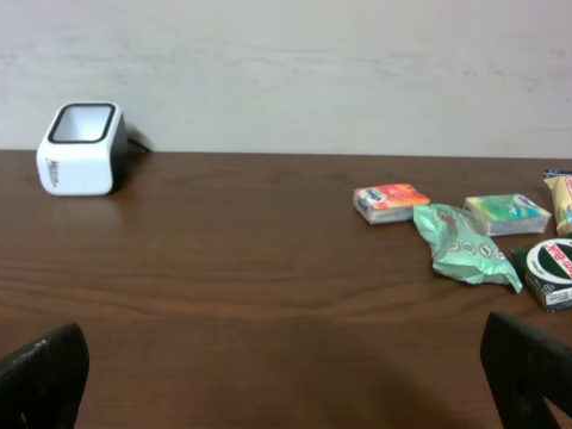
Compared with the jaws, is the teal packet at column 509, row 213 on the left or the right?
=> Pretty sure it's right.
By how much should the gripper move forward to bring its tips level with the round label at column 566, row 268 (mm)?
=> Looks like 218 mm.
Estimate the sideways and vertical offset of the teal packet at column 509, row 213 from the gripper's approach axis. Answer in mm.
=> In the gripper's frame, pointing the fingers straight at the teal packet at column 509, row 213 calls for a shift of 254 mm right and 105 mm down.
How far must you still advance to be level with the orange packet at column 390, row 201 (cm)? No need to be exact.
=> Around 34 cm to go.
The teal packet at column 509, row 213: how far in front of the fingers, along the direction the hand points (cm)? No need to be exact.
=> Something like 31 cm.
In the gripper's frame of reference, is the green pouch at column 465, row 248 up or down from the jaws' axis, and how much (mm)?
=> In gripper coordinates, the vertical correction needed to align with the green pouch at column 465, row 248 is 106 mm down.
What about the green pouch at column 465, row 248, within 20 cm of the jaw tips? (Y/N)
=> N
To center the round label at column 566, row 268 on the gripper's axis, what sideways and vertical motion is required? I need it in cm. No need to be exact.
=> The alignment correction needed for the round label at column 566, row 268 in the gripper's frame is 26 cm right and 11 cm down.
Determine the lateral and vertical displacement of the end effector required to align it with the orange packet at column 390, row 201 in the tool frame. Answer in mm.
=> The gripper should go 128 mm right and 101 mm down.
